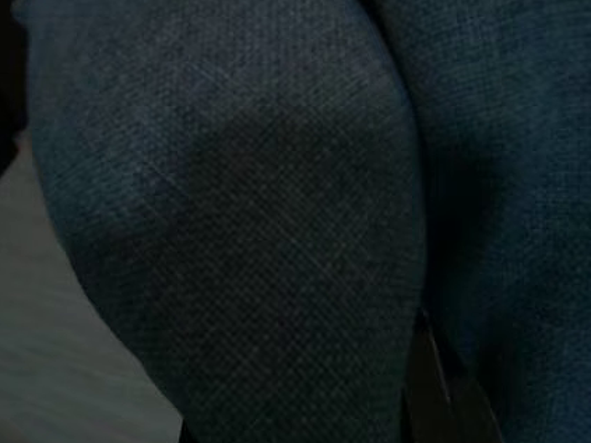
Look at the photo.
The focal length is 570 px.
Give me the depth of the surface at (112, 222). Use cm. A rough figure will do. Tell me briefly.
I'd estimate 6 cm.
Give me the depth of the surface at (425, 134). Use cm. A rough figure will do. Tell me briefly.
I'd estimate 8 cm.
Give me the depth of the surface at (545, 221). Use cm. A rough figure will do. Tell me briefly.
I'd estimate 8 cm.
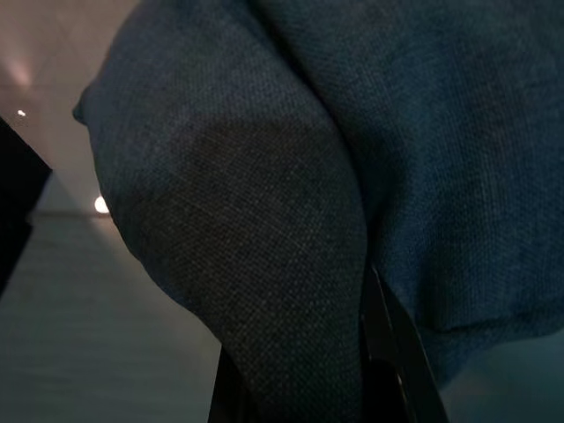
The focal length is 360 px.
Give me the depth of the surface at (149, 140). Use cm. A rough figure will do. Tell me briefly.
I'd estimate 8 cm.
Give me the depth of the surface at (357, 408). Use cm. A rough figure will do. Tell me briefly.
I'd estimate 6 cm.
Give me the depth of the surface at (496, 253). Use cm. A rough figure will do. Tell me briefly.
I'd estimate 8 cm.
